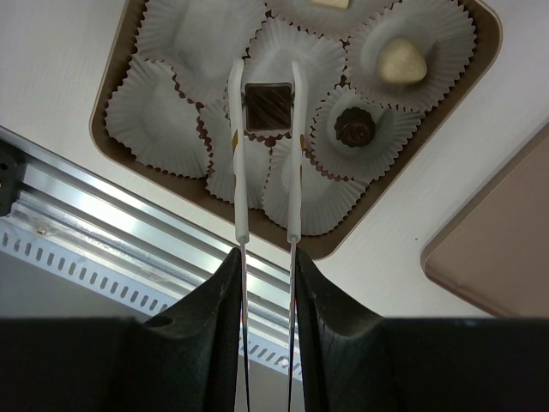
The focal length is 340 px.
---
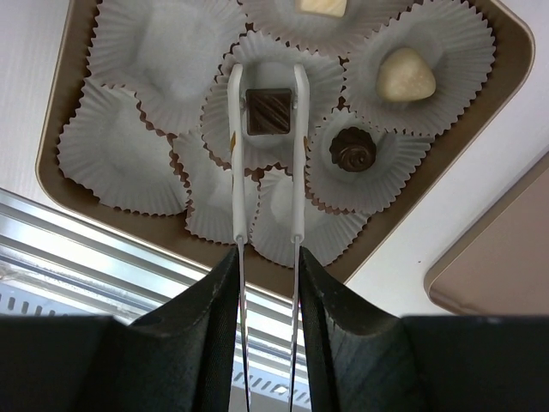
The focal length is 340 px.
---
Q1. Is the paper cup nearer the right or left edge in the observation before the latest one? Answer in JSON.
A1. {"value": "right"}

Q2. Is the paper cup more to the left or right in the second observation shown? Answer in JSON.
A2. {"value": "right"}

